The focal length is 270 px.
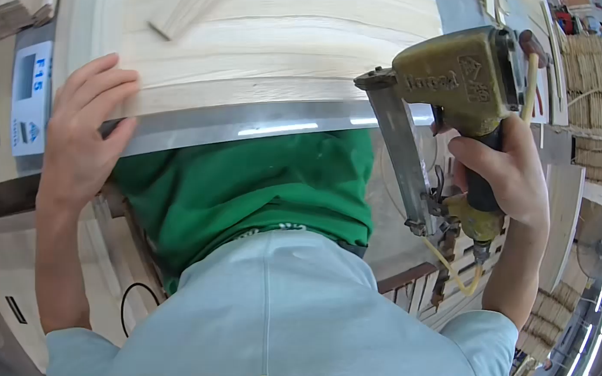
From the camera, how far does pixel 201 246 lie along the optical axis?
1.081ft

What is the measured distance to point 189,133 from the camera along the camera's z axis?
0.241 m

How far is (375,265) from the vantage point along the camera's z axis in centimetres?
125.7

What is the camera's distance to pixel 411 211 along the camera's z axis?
0.308 meters

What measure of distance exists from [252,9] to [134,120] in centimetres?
16.4

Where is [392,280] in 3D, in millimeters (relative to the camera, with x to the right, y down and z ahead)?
(476, 474, 1245)

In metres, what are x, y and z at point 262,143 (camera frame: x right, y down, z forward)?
(-0.051, -0.060, 0.352)

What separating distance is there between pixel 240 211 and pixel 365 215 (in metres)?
0.207

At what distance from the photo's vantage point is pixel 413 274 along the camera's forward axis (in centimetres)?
125.0

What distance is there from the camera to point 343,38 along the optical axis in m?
0.267

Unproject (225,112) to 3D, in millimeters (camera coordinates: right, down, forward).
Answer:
(-73, -74, 244)

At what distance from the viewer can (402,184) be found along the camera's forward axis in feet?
0.960

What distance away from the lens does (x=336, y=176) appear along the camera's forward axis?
1.326ft

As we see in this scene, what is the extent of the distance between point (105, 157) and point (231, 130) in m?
0.131

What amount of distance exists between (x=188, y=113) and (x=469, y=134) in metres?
0.250

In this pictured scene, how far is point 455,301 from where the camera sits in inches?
49.05

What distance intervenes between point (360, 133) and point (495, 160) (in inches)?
10.02

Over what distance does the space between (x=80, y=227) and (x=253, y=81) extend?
16.12 inches
